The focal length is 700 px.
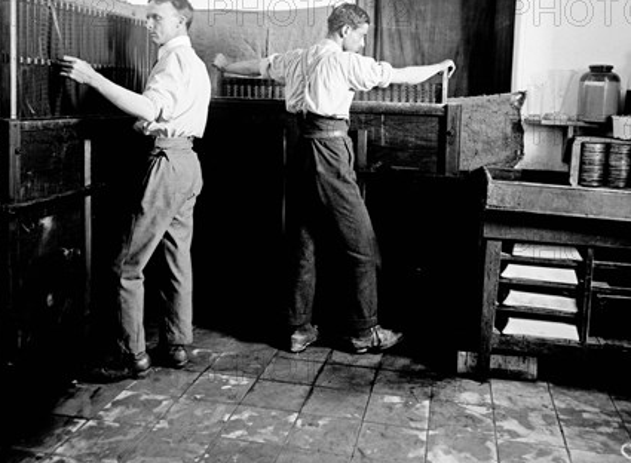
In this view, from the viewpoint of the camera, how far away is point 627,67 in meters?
4.26

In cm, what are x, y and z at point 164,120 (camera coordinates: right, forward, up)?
(-73, 345, 54)

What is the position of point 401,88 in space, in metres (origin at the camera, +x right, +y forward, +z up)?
(0.52, 4.20, 0.87)

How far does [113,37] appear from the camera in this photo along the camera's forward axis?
3.91 m

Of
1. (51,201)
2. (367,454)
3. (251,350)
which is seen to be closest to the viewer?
(367,454)

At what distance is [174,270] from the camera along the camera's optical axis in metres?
3.71

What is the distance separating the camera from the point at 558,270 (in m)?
3.56

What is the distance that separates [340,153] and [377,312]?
40.9 inches

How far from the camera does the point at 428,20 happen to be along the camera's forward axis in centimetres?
472

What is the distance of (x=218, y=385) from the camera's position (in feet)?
11.4

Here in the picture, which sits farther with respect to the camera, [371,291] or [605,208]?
[371,291]

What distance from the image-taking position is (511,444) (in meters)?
2.90

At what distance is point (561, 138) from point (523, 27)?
757mm

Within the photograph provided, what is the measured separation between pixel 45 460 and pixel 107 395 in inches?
22.9

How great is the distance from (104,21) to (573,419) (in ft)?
10.1

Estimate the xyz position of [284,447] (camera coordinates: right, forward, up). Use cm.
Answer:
(-12, 289, -87)

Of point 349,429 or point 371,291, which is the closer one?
point 349,429

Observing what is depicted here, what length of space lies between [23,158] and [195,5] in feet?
7.66

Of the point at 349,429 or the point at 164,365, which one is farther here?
the point at 164,365

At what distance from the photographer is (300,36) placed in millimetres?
4818

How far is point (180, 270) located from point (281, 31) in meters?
1.99

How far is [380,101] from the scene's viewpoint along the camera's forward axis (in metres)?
4.21

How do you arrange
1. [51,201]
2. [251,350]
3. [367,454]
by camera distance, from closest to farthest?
[367,454] < [51,201] < [251,350]
